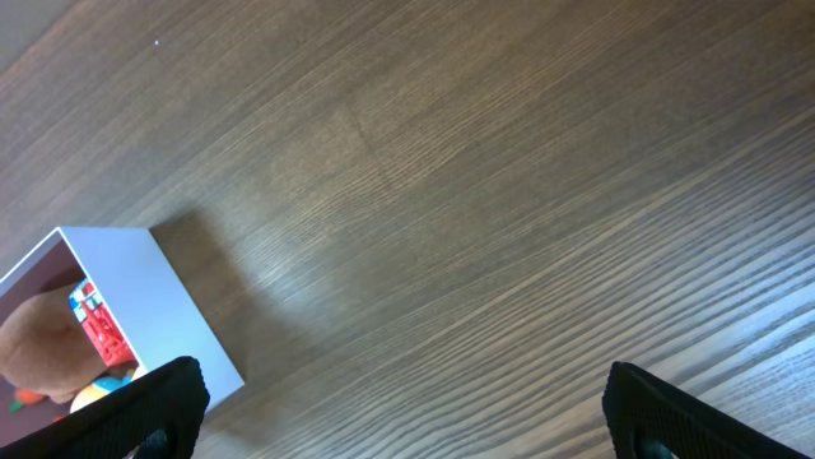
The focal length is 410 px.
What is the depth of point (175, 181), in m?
0.420
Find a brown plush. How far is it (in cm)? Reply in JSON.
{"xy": [52, 364], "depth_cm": 35.8}
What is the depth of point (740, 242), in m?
0.311
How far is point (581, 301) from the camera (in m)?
0.335
